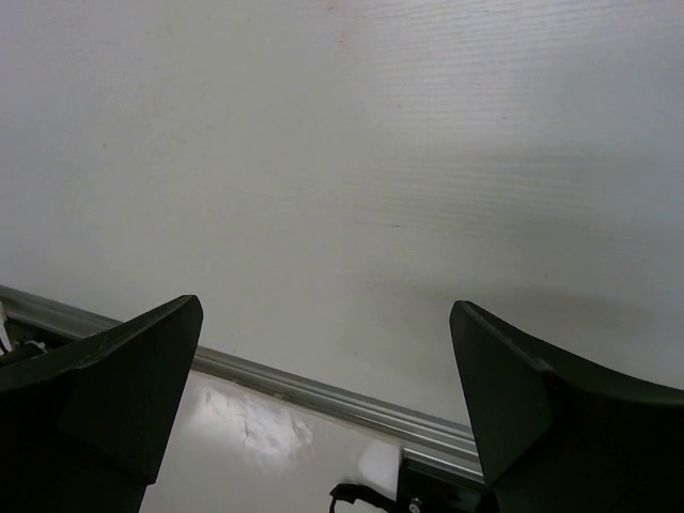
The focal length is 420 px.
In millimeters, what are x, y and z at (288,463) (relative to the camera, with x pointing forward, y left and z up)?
(435, 57, -209)

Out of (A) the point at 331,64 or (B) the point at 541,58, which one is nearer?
(B) the point at 541,58

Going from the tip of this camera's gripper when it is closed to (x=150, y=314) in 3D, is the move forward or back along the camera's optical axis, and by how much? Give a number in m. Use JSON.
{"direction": "back", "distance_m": 0.028}

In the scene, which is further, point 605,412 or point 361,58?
point 361,58

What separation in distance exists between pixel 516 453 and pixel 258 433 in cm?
39.4

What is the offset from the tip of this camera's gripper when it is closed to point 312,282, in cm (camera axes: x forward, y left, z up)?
(19.9, 1.8, 0.0)

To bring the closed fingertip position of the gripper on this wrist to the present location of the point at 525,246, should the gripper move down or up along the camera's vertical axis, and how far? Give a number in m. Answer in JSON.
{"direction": "up", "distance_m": 0.027}

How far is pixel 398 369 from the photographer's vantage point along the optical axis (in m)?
0.34

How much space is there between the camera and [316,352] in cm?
37.3

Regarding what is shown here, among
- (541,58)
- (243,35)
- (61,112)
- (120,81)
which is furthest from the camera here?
(61,112)

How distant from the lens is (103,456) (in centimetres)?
8.9

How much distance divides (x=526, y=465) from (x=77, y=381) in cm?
9.3

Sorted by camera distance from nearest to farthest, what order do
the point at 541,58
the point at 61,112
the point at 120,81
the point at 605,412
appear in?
the point at 605,412 → the point at 541,58 → the point at 120,81 → the point at 61,112

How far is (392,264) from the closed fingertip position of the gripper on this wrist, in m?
0.17

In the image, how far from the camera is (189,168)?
36.7 cm

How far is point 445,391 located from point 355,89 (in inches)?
9.23

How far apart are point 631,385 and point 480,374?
0.151 ft

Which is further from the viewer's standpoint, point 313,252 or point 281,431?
point 281,431

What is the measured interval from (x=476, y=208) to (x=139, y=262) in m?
0.35

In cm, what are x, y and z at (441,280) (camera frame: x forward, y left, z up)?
(29.8, -7.1, -1.3)

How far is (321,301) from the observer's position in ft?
1.16

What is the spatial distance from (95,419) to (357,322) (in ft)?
0.87

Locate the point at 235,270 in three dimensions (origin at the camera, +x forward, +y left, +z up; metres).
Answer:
(0.383, 0.098, -0.007)

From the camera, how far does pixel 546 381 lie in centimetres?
8.0

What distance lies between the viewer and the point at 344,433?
385 mm

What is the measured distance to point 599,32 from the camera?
0.21 metres

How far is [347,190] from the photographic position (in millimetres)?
307
